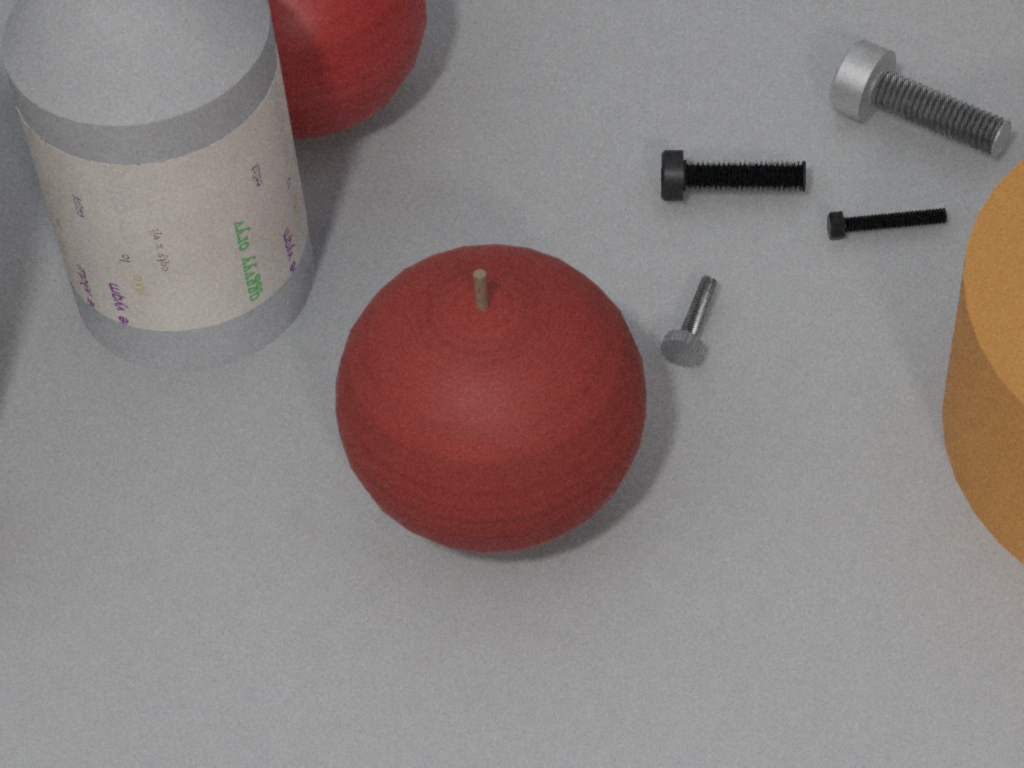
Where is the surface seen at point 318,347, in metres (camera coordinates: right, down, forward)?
(-0.046, -0.009, 0.553)

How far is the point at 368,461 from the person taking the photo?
48.5cm

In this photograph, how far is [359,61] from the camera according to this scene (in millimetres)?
559

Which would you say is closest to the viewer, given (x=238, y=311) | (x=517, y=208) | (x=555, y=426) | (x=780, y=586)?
(x=555, y=426)

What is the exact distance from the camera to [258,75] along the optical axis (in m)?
0.50

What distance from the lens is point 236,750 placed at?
487 millimetres

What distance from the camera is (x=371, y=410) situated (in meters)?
0.48

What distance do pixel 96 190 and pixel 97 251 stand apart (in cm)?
2.2

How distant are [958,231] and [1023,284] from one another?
0.07m

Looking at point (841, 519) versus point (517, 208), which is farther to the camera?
point (517, 208)

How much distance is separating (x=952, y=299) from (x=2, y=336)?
22.5cm

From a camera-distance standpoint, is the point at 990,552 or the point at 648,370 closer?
the point at 990,552

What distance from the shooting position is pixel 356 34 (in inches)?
21.85

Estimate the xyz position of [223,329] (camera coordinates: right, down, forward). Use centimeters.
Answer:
(-6.6, -1.3, 54.1)

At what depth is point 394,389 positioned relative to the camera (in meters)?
0.48

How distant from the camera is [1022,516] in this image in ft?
1.63

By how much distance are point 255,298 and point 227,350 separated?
0.02m
